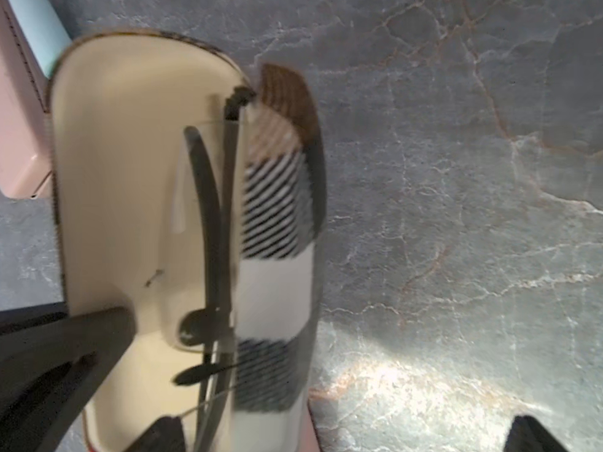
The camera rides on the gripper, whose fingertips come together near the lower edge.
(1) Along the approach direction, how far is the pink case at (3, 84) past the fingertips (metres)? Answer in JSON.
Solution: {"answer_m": 0.228}
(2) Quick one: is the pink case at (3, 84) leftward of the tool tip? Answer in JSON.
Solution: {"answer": true}
